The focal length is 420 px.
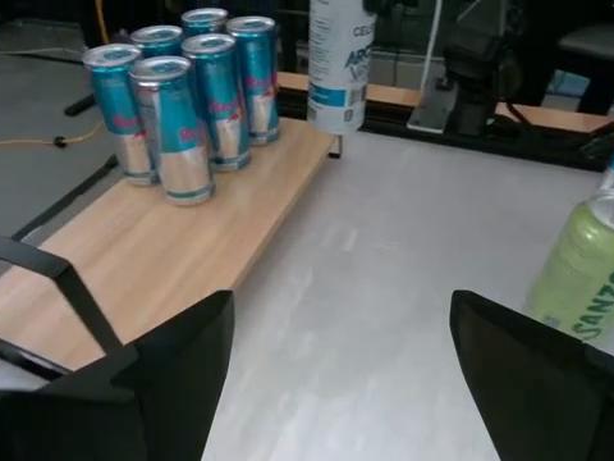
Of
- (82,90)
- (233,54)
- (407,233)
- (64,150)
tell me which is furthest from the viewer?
(82,90)

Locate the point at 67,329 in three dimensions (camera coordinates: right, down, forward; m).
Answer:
(-0.179, 0.074, 0.304)

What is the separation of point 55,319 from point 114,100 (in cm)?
19.6

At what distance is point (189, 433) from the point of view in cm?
7.7

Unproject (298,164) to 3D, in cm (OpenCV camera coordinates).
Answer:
(-1.0, -7.4, 46.8)

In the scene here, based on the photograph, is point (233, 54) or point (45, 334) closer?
point (45, 334)

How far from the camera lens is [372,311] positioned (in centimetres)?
37.3

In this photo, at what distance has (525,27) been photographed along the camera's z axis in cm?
49.7

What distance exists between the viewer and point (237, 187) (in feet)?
1.43

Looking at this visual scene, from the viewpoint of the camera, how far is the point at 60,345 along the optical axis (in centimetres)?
29.5

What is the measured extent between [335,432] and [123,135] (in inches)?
12.78

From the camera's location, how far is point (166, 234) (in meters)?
0.38

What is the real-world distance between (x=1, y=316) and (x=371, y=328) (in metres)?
0.30

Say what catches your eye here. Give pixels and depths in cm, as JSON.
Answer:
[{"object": "white-and-blue can", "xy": [337, 64], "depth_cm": 36.6}]

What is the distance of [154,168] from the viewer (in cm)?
42.9

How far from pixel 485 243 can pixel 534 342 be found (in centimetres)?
39.0

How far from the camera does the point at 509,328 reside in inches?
3.19

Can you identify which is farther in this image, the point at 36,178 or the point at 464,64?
the point at 36,178
